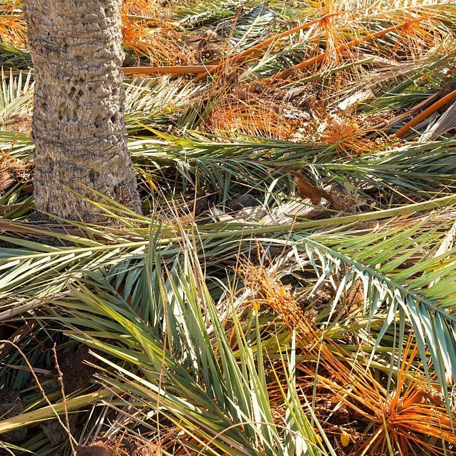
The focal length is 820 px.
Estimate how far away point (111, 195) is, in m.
3.222
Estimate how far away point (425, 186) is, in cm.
342.1
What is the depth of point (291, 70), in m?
4.490
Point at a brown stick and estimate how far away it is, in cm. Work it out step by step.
Location: (345, 47)
Endpoints: (271, 78), (433, 15)
Size in the image = sqrt((433 - 271)**2 + (78 - 15)**2) = 174 px
True size ~ 95.0 cm
Distance = focal length * true size / size in the image = 820 * 95.0 / 174 = 447.7 cm
